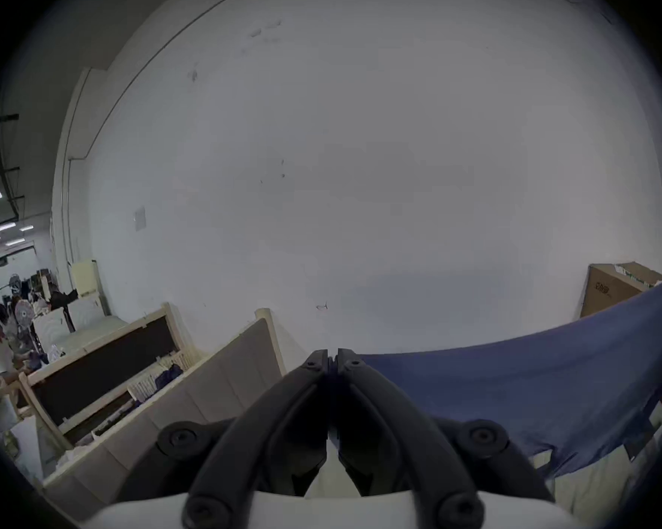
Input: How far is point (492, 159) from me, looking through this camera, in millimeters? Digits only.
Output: 537
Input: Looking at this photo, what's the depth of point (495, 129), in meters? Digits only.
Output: 0.499
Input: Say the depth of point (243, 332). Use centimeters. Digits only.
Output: 75.4
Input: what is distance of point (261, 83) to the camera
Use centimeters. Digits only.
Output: 68.1
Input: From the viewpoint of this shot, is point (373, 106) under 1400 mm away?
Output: Yes.
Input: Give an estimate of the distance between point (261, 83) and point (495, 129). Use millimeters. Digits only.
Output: 964
